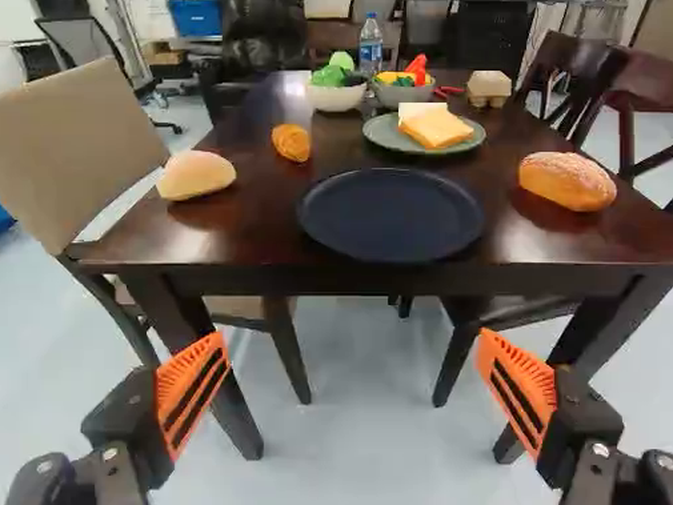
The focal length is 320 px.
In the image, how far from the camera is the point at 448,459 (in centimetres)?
80.9

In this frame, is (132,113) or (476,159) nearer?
(476,159)

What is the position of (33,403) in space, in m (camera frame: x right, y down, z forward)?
(-0.942, 0.470, 0.987)

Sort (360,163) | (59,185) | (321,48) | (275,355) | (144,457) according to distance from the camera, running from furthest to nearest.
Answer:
(321,48) > (275,355) > (59,185) > (360,163) > (144,457)

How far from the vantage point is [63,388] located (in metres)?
1.023

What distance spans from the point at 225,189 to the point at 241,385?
71.7 cm

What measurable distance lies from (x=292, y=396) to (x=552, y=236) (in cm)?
84.5

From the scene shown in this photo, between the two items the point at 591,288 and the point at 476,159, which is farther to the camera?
the point at 476,159

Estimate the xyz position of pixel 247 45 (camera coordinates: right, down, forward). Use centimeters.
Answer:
(-74.3, -172.5, 283.4)

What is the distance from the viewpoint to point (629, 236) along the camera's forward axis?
397 mm

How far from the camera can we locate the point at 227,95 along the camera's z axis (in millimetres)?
2570

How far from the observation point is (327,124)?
2.579 ft

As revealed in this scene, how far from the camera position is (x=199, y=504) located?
755 millimetres

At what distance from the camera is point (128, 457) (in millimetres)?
103

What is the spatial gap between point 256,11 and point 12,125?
8.764 ft

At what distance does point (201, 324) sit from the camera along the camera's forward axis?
51.6 cm

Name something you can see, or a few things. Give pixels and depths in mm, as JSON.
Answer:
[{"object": "pale round bread roll", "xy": [196, 175], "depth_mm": 485}, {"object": "floor", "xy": [353, 476], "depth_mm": 787}, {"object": "small tan carton", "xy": [489, 87], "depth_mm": 839}, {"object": "grey-green plate", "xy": [380, 133], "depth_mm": 704}, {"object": "beige upholstered chair", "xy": [53, 149], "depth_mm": 690}, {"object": "croissant", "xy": [292, 143], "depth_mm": 606}]

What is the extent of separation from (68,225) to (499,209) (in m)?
0.844
